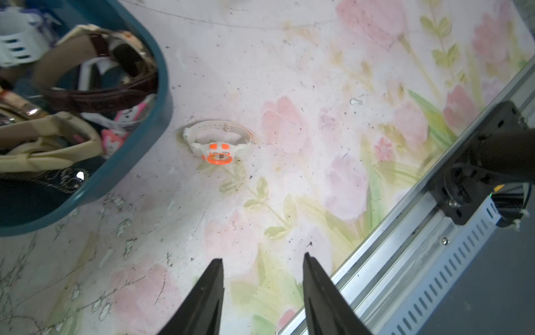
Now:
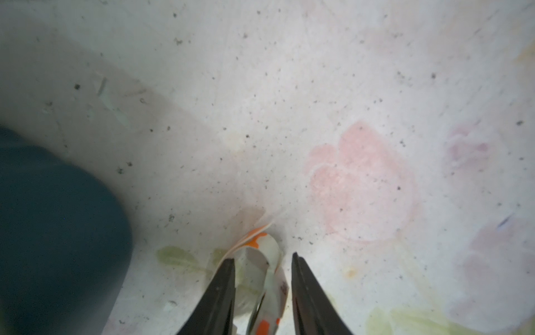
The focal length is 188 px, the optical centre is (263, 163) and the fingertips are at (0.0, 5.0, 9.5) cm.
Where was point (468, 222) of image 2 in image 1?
[330, 152]
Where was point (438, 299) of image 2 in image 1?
[319, 193]
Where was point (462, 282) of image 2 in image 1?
[329, 185]
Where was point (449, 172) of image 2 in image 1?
[321, 126]
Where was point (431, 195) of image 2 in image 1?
[314, 136]
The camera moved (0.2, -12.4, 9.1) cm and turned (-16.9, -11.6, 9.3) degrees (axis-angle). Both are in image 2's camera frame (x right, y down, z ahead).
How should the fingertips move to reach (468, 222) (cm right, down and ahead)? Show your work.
Same point in image 1: (330, 152)
Lens distortion: small
Corrected for the turn = (330, 152) rotated by (16.9, 11.6, -9.3) degrees = (376, 73)
Parallax in y = 73 - 222 = -149 px
Pixels from centre = 73 - 163 = -90 px
Depth = (focal length · move down - pixels from centre · move ahead) / parallax = (188 · (-12.4) - (-90) · 9.1) / (-149) = (-2331.2 - (-819)) / (-149) = -1512.2 / (-149) = 10.1 cm
Right of the camera ≈ 11.1 cm
Down from the camera ≈ 3.0 cm
Offset = (right, down, depth) - fingertips = (11.1, 3.0, 10.1) - (0.0, 5.0, 9.5) = (11.1, -2.0, 0.6) cm
Between the fingers? no
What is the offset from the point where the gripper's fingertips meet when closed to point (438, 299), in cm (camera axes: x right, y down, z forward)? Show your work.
Same point in image 1: (319, 193)
Lens distortion: small
Corrected for the turn = (319, 193) rotated by (16.9, 11.6, -9.3) degrees = (364, 124)
Parallax in y = 124 - 299 = -175 px
Pixels from centre = 124 - 163 = -39 px
Depth = (focal length · move down - pixels from centre · move ahead) / parallax = (188 · (-12.4) - (-39) · 9.1) / (-175) = (-2331.2 - (-354.9)) / (-175) = -1976.3 / (-175) = 11.3 cm
Right of the camera ≈ 10.6 cm
Down from the camera ≈ 7.7 cm
Offset = (right, down, depth) - fingertips = (10.6, 7.7, 11.3) - (0.0, 5.0, 9.5) = (10.6, 2.7, 1.8) cm
Between the fingers? no
